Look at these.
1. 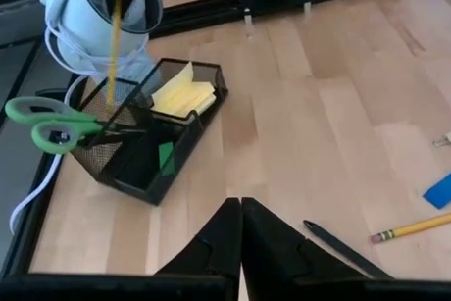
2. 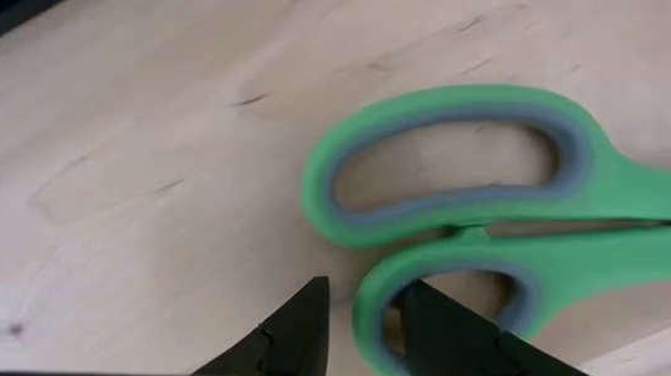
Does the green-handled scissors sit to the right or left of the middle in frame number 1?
Left.
